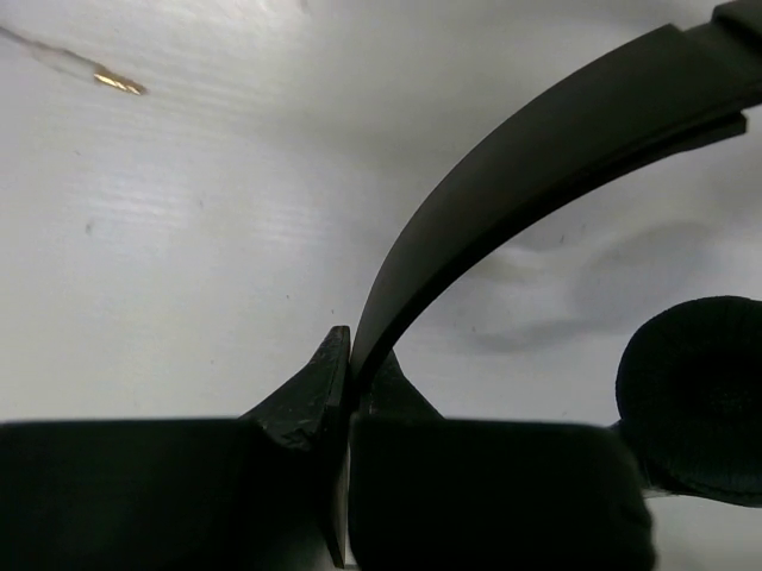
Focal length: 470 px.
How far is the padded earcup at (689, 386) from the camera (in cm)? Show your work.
True span ~ 6.3 cm
Opposite edges: (689, 302), (689, 487)
Span in pixels = 487 - 302 = 185 px
Depth = focal length * true span / span in pixels = 470 * 6.3 / 185 = 16.0 cm
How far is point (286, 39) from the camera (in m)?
0.17
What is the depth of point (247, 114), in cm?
17.9
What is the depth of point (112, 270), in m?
0.21
